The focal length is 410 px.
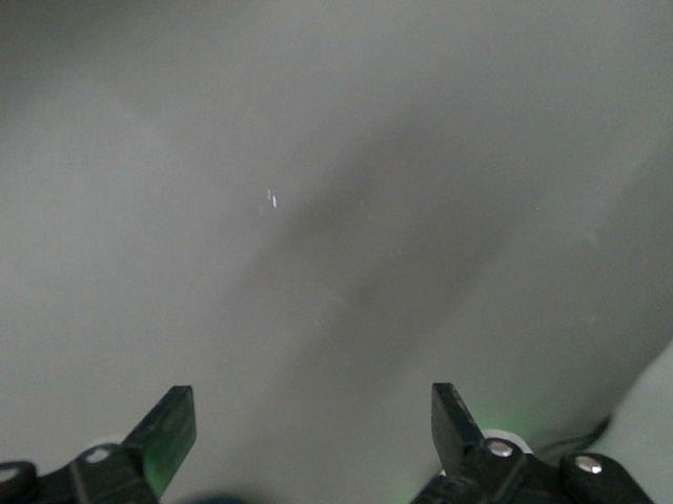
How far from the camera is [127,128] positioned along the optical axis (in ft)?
1.367

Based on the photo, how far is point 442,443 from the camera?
0.141 metres

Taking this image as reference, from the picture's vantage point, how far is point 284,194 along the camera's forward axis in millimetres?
484

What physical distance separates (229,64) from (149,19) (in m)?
0.085

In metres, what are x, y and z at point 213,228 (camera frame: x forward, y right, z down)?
(0.463, -0.143, -0.032)

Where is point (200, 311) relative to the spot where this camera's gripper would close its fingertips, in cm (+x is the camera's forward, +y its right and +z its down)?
(31.0, -15.2, 0.2)

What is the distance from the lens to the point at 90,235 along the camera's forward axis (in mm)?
422

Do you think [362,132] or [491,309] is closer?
[362,132]

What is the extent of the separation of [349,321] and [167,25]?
1.301ft

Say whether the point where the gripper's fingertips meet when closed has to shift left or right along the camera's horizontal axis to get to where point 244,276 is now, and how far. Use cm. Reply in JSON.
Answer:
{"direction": "left", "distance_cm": 10.3}

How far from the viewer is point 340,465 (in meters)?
0.579

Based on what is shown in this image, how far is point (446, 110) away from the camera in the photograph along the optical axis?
0.538 m

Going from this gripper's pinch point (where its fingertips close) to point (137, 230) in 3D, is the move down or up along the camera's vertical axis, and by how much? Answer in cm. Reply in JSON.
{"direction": "up", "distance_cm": 9.0}

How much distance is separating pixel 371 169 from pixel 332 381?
0.939 ft

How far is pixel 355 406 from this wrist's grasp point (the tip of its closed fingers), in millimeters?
434

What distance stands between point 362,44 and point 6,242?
0.437m

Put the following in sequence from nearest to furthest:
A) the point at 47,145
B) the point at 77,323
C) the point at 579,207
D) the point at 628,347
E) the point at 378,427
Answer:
the point at 47,145, the point at 77,323, the point at 378,427, the point at 579,207, the point at 628,347

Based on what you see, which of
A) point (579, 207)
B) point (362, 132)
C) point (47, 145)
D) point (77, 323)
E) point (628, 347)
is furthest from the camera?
point (628, 347)

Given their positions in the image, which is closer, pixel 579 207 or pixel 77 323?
pixel 77 323

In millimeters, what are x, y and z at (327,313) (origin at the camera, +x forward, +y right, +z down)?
(530, -16, 74)

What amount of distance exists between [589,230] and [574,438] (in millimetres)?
385

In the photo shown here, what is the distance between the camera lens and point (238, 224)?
472 mm

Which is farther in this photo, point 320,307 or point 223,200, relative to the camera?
point 320,307

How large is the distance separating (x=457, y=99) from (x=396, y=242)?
20.7 centimetres

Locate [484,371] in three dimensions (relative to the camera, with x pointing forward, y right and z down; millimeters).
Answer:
(639, 227, 181)

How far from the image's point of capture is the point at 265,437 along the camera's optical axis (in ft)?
1.740

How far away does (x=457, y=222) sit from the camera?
0.574 meters
